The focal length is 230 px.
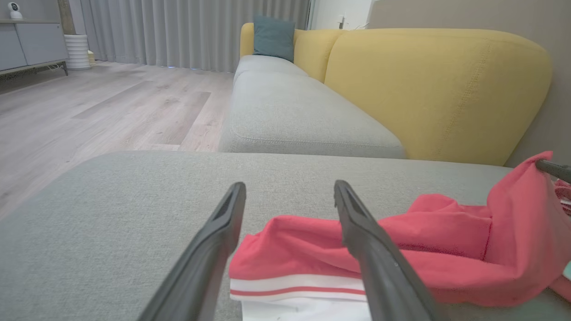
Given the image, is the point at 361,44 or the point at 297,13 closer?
the point at 361,44

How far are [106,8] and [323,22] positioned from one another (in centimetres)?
283.1

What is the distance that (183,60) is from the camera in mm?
3335

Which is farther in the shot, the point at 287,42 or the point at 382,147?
the point at 287,42

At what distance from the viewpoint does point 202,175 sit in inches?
13.40

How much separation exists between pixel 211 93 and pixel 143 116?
82.3cm

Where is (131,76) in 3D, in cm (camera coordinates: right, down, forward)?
(-171.0, -93.6, 249.5)

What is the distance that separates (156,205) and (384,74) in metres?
0.917

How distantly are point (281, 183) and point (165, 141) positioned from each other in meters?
1.110

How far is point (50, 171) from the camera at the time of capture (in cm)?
88.2

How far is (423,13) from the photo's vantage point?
1105 mm

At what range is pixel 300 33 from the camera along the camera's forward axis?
2442mm

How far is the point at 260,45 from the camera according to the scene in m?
2.491

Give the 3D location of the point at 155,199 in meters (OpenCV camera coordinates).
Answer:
(-0.164, 0.049, 0.280)

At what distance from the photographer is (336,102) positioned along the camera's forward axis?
0.928 metres

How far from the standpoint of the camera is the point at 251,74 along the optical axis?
52.94 inches

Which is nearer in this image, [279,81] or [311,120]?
[311,120]

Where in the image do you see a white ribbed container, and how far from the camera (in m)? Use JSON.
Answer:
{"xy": [78, 51], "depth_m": 2.419}
